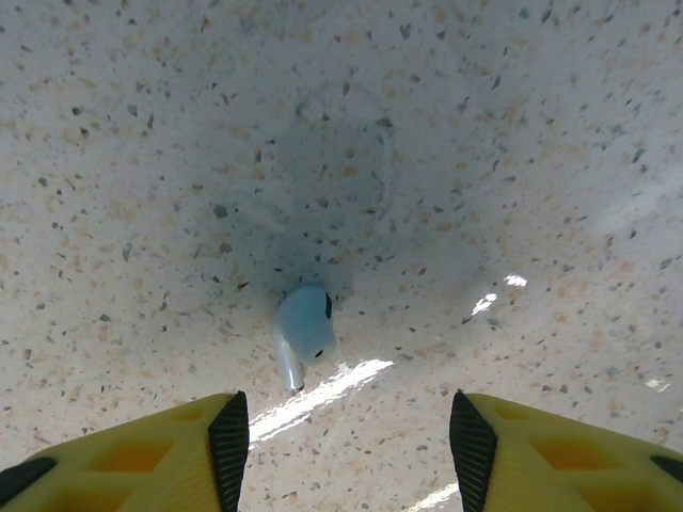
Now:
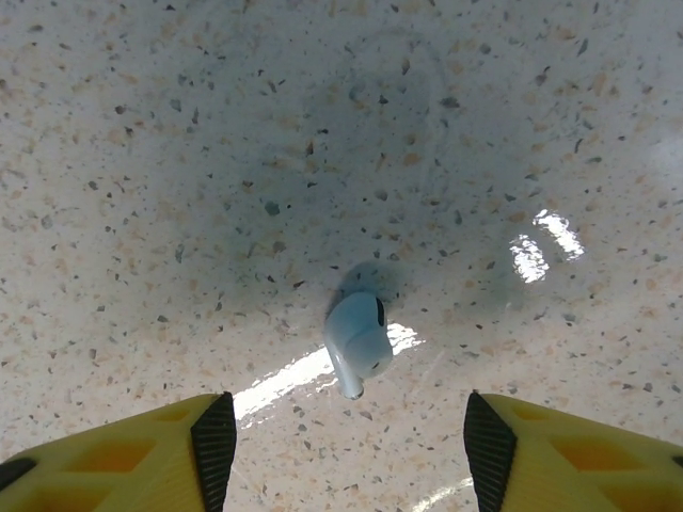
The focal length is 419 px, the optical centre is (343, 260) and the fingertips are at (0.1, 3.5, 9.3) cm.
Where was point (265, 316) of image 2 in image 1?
[209, 316]
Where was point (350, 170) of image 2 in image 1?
[294, 178]
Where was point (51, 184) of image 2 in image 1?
[1, 178]
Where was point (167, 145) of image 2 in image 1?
[120, 147]
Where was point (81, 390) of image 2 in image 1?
[11, 394]
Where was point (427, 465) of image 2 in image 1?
[364, 470]
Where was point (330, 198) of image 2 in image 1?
[275, 204]
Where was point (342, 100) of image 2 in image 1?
[288, 115]
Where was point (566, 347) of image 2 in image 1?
[491, 350]
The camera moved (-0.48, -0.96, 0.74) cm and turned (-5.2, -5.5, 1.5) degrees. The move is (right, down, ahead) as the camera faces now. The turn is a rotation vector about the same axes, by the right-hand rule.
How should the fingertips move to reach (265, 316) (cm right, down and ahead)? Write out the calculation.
Match in image 1: (209, 316)
Lens distortion: small
Without the rotation = (209, 316) rotated by (5.2, 5.5, -1.5) degrees = (254, 280)
Disparity in y = 280 - 316 = -36 px
Pixels from centre = 280 - 260 = 20 px
Depth = (focal length * move down - pixels from centre * move ahead) / disparity = (419 * (-0.96) - 20 * 0.74) / (-36) = (-402.24 - 14.8) / (-36) = -417.04 / (-36) = 11.6 cm
Right of the camera = (x - centre x) * depth / focal length = (265 - 343) * 11.6 / 419 = -2.2 cm
Down from the camera = (y - centre y) * depth / focal length = (316 - 260) * 11.6 / 419 = 1.6 cm
Offset = (right, down, depth) - fingertips = (-2.2, 1.6, 11.6) - (0.1, 3.5, 9.3) = (-2.3, -1.9, 2.3) cm
Between the fingers? no
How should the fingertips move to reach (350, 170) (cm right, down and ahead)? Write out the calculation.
Match in image 1: (294, 178)
Lens distortion: small
Without the rotation = (294, 178) rotated by (5.2, 5.5, -1.5) degrees = (331, 139)
Disparity in y = 139 - 170 = -31 px
Pixels from centre = 139 - 260 = -121 px
Depth = (focal length * move down - pixels from centre * move ahead) / disparity = (419 * (-0.96) - (-121) * 0.74) / (-31) = (-402.24 - (-89.54)) / (-31) = -312.7 / (-31) = 10.1 cm
Right of the camera = (x - centre x) * depth / focal length = (350 - 343) * 10.1 / 419 = 0.2 cm
Down from the camera = (y - centre y) * depth / focal length = (170 - 260) * 10.1 / 419 = -2.2 cm
Offset = (right, down, depth) - fingertips = (0.2, -2.2, 10.1) - (0.1, 3.5, 9.3) = (0.1, -5.7, 0.8) cm
Between the fingers? no
